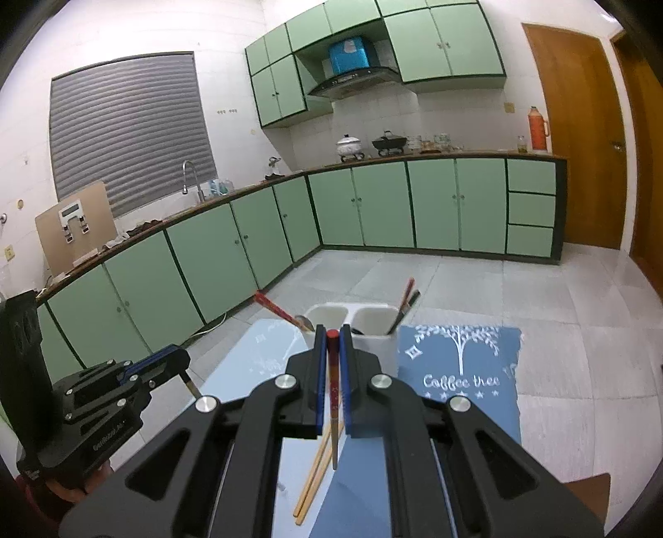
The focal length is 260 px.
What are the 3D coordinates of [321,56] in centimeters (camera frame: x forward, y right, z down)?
(187.6, -10.9, -215.2)

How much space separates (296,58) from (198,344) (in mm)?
2547

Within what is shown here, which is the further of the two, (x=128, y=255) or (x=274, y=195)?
(x=274, y=195)

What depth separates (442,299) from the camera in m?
1.391

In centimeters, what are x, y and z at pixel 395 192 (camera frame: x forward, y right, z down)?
(184.9, 47.9, -60.2)

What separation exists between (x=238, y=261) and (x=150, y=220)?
836 millimetres

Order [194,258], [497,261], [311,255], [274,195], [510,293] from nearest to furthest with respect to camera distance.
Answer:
1. [510,293]
2. [194,258]
3. [497,261]
4. [274,195]
5. [311,255]

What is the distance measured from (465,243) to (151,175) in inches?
98.30

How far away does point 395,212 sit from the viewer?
6.335 ft

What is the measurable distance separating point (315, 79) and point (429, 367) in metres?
2.629

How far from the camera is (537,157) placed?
111.3 cm

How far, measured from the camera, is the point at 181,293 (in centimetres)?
137.7

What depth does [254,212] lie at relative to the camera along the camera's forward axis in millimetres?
1770

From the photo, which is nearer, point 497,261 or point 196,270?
point 196,270

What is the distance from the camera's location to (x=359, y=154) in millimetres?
2115

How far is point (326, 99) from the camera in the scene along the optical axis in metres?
2.148

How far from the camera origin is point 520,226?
4.588 feet
